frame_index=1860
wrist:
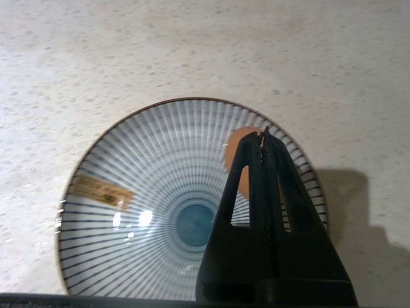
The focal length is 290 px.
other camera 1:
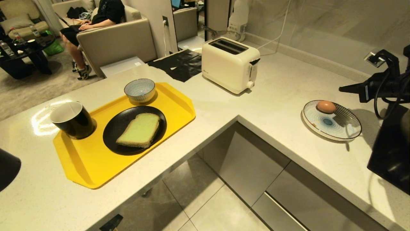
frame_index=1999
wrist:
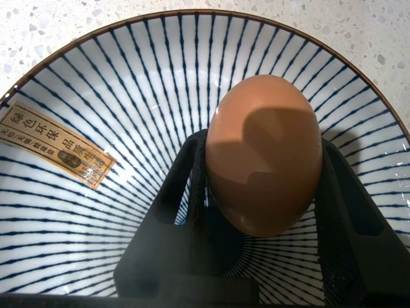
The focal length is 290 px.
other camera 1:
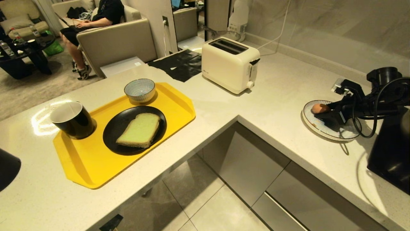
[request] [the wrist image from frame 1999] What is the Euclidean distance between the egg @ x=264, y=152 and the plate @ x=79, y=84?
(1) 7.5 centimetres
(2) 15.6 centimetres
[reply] 1
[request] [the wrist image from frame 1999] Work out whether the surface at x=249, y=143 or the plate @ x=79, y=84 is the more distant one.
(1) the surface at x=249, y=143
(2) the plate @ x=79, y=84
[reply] 2
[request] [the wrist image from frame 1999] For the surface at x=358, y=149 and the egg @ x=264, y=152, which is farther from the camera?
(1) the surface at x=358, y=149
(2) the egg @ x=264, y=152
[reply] 1
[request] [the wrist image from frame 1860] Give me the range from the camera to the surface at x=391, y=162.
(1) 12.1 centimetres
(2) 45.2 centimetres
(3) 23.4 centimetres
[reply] 3
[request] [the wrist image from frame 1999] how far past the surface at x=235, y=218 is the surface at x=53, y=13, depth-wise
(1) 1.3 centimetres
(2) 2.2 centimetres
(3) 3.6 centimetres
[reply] 3
